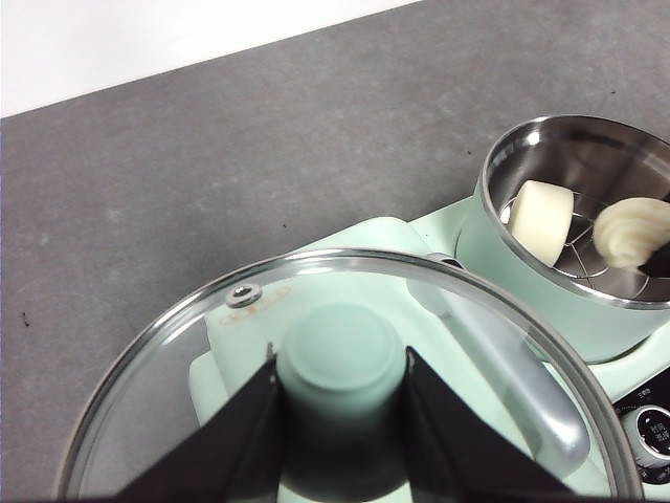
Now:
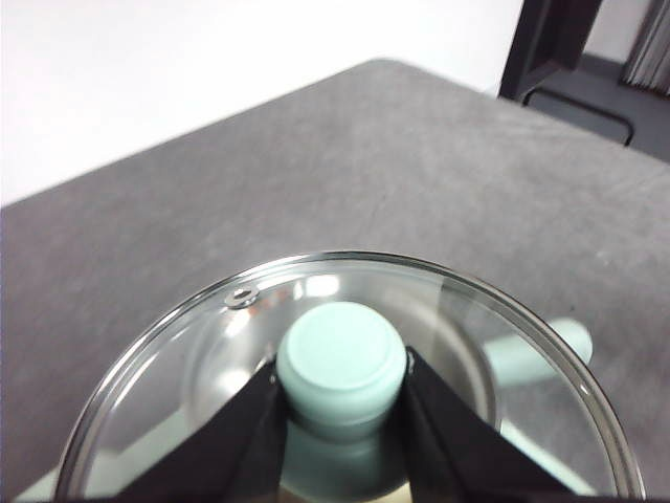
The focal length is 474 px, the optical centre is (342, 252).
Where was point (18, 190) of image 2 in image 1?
[291, 29]
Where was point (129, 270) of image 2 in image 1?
[377, 112]
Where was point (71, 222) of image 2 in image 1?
[331, 64]
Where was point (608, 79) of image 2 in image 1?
out of view
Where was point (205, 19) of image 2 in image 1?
out of view
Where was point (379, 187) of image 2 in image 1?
[612, 79]
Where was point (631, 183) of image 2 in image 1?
out of view
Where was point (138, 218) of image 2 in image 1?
[384, 70]
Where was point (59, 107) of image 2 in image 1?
out of view
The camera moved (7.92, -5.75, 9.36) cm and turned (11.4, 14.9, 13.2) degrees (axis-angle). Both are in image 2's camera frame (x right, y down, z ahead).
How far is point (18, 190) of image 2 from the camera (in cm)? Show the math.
Match in image 1: (291, 29)
Lens distortion: small
With the camera's turn undone = (291, 29) rotated by (-11.4, -14.9, -13.2) degrees = (128, 155)
Shift in x = 128 − 18 = 110 px
Pixels from centre = 128 − 342 = -214 px
Depth = (focal length × move right − pixels from centre × move ahead) ÷ shift = (474 × 7.92 − (-214) × 9.36) ÷ 110 = (3754.08 − (-2003.04)) ÷ 110 = 5757.12 ÷ 110 = 52.3 cm
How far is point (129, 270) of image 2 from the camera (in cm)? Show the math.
Match in image 1: (377, 112)
Lens distortion: small
With the camera's turn undone = (377, 112) rotated by (-11.4, -14.9, -13.2) degrees = (232, 218)
Shift in x = 232 − 129 = 103 px
Pixels from centre = 232 − 342 = -110 px
Depth = (focal length × move right − pixels from centre × move ahead) ÷ shift = (474 × 7.92 − (-110) × 9.36) ÷ 103 = (3754.08 − (-1029.6)) ÷ 103 = 4783.68 ÷ 103 = 46.4 cm
